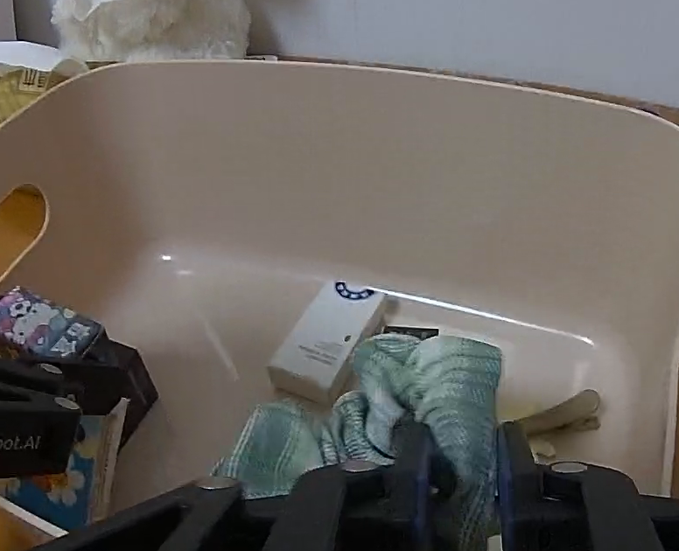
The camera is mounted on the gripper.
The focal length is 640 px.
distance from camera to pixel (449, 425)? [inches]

5.2 inches.

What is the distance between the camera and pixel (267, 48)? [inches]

22.7 inches.

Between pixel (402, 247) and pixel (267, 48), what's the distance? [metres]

0.348 metres.

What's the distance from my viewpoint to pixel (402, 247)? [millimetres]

307 millimetres.

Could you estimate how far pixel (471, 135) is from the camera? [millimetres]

259 millimetres.

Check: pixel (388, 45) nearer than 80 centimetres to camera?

Yep.

